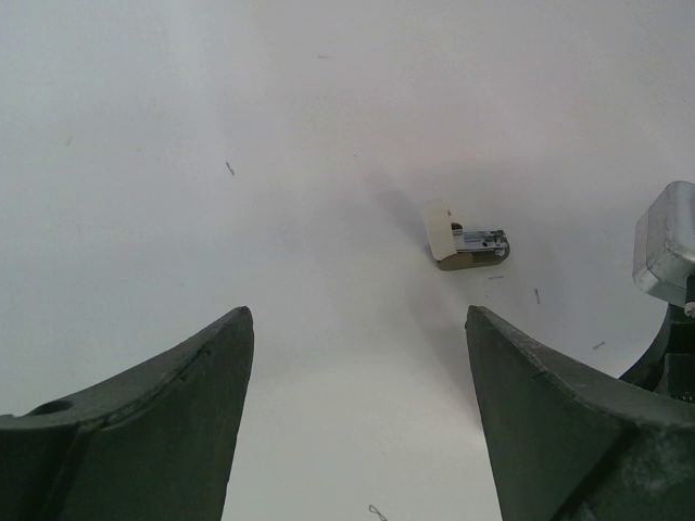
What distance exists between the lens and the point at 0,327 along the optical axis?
27.3cm

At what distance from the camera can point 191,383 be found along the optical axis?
96 mm

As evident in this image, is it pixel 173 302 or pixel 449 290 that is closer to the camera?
pixel 173 302

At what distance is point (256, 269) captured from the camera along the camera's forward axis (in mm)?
319

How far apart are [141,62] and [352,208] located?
0.688 ft

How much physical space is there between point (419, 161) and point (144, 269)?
0.227 m

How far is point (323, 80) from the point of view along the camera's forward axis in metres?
0.412

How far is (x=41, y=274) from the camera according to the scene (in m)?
0.291

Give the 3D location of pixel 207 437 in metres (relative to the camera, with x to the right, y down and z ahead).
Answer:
(-0.031, 0.040, 0.106)

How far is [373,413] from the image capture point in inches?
11.38

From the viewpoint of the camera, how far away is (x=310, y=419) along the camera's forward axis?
28.1cm

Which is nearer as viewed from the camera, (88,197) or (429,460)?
(429,460)

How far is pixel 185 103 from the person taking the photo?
1.220 ft

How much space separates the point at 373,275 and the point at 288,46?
0.234m

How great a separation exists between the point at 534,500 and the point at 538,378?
0.081ft

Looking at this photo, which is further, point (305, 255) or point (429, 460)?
point (305, 255)

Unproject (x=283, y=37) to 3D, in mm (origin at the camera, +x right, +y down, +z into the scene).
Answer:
(-57, -203, 428)

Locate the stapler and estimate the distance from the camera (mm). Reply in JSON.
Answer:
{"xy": [468, 241], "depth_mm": 341}
